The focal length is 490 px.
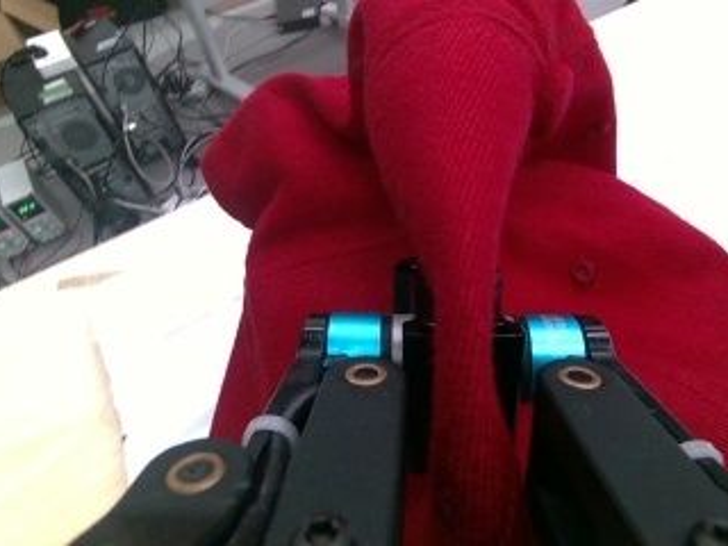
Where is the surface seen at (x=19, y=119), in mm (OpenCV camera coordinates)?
(-793, -355, 1177)

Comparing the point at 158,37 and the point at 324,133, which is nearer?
the point at 324,133

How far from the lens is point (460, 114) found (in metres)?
0.091

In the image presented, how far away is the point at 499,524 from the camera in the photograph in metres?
0.073

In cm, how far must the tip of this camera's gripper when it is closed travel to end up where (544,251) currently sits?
5.4

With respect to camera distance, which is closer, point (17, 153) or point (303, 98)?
point (303, 98)

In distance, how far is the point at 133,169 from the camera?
136.7 cm

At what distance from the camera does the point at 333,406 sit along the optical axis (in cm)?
6.7

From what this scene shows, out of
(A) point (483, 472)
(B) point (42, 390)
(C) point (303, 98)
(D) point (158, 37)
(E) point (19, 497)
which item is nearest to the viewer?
(A) point (483, 472)

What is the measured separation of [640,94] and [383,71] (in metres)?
0.428

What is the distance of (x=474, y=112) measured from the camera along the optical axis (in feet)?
0.299

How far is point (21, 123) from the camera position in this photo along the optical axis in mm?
1183

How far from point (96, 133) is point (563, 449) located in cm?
145.0

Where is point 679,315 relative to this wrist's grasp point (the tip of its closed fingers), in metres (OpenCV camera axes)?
(0.070, 0.005, 0.019)

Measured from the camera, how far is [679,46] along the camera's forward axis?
0.473 metres

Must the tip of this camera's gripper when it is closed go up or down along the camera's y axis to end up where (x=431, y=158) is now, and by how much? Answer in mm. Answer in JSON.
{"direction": "up", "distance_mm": 27}

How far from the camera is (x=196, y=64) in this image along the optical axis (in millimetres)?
1851

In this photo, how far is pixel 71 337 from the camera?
35.6cm

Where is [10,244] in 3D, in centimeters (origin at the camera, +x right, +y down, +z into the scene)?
(-95.7, -7.8, 138.7)

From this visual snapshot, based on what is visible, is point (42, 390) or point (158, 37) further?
point (158, 37)

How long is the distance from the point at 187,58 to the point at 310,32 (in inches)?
19.17

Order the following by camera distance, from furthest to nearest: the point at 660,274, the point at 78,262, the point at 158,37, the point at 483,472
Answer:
the point at 158,37
the point at 78,262
the point at 660,274
the point at 483,472

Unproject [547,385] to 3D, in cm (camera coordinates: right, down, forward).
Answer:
(2.7, 1.7, 7.2)

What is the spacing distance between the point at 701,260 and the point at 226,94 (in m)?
1.775

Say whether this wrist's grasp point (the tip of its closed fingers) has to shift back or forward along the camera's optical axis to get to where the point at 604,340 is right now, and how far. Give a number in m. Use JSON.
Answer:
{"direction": "back", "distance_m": 0.027}

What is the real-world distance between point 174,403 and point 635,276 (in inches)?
10.20

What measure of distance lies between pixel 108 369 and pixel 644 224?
12.53 inches
